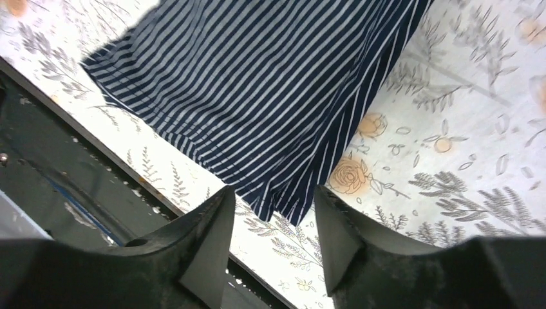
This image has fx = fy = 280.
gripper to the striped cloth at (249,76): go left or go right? Left, judging by the image.
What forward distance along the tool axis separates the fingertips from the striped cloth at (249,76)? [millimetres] 99 mm along the approach axis.
